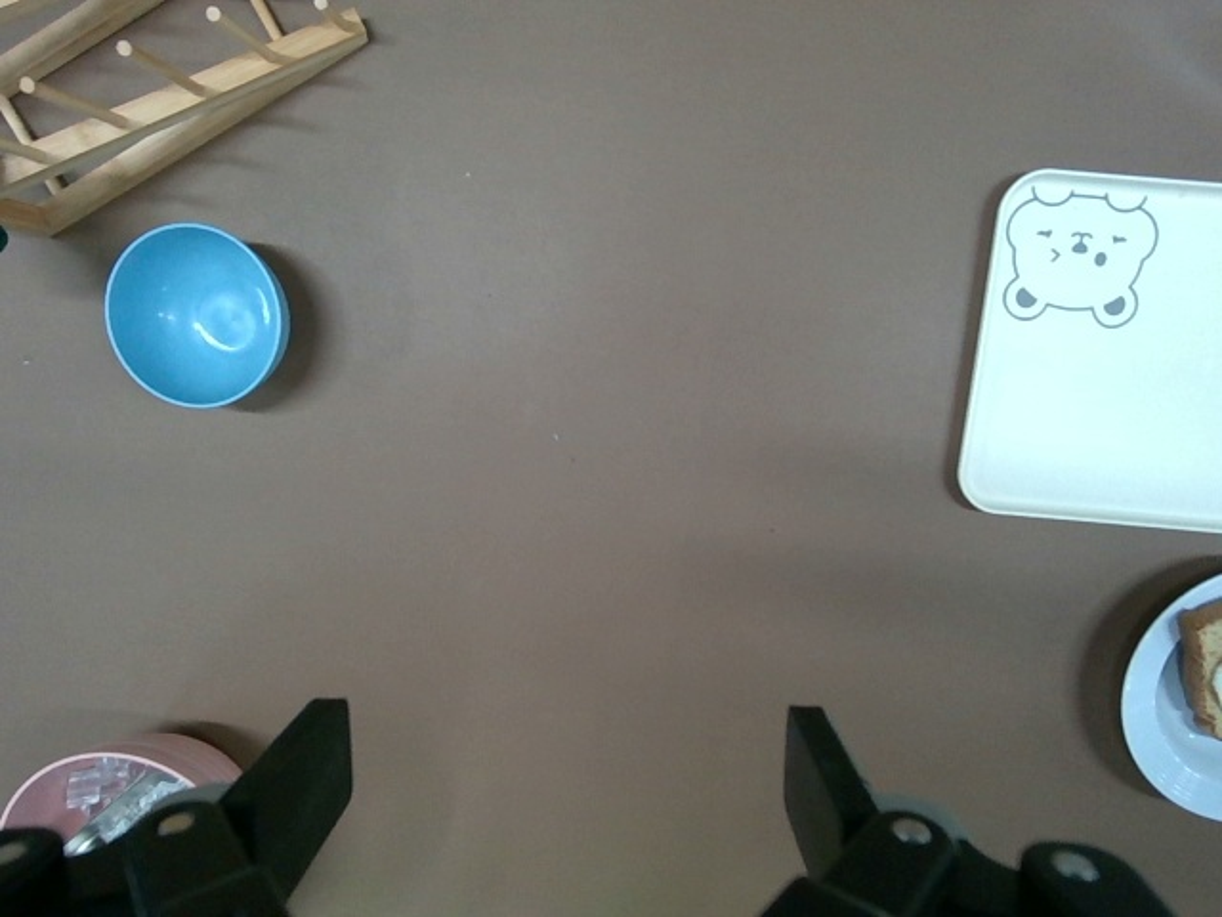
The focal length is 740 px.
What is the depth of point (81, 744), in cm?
65.7
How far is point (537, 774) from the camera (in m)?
0.649
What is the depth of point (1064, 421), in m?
0.590
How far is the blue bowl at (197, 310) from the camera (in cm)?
56.6
